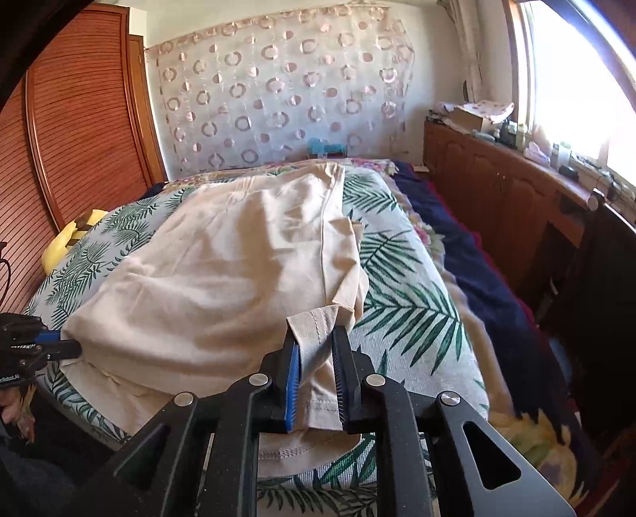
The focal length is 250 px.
| pixel (215, 122) depth estimate | 1.76 m |
| camera range gap pixel (445, 168) over pixel (455, 342) | 1.43 m |
| pixel (345, 84) range from camera | 1.57 m |
| range pixel (379, 419) to pixel (445, 168) | 1.96 m |
| pixel (250, 88) depth estimate | 1.59 m |
| distant one of pixel (232, 146), pixel (379, 419) | pixel (232, 146) |
